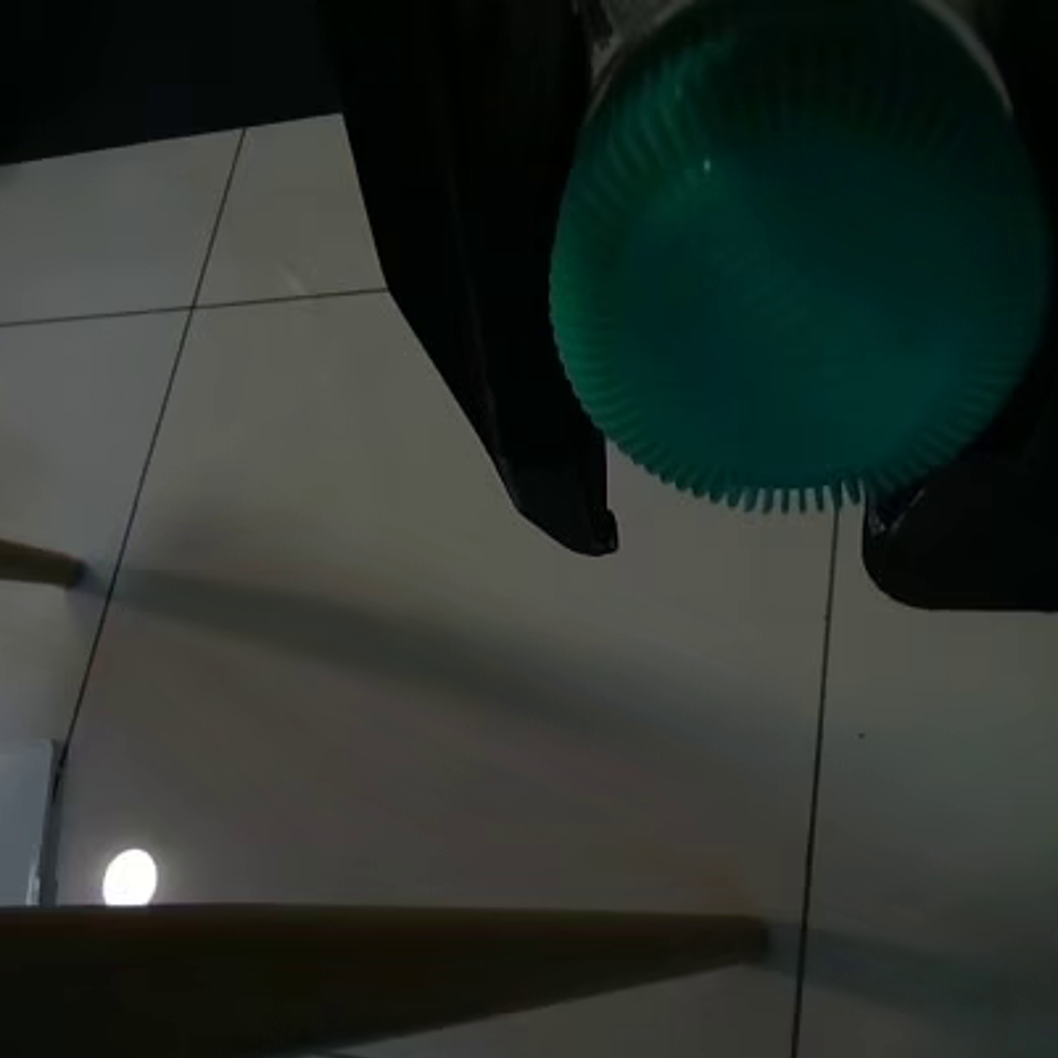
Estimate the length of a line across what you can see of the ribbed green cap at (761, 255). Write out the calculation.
True span ≈ 3.3 cm
Endpoints: (552, 255), (1048, 255)
Span in the image = 1048 - 552 = 496 px
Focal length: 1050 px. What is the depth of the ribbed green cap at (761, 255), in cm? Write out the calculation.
Depth = focal length × true span / span in the image = 1050 × 3.3 / 496 = 7.0 cm
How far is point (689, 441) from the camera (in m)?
0.075
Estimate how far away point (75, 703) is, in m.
0.842
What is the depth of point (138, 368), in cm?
94.7
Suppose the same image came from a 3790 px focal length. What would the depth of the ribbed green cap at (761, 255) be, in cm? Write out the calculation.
Depth = focal length × true span / span in the image = 3790 × 3.3 / 496 = 25.2 cm
